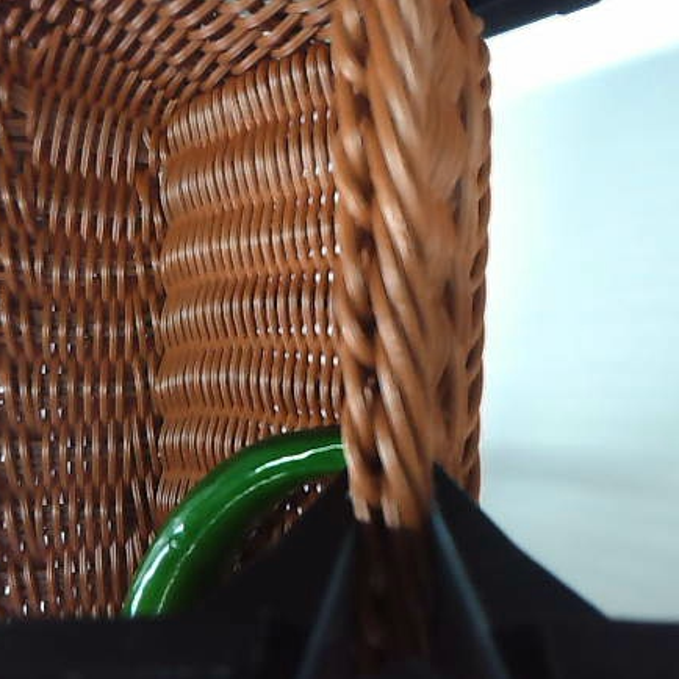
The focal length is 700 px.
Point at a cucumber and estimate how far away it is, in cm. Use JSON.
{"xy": [218, 513], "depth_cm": 17.7}
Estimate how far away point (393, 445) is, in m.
0.108
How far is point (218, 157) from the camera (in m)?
0.240
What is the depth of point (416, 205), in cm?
10.7
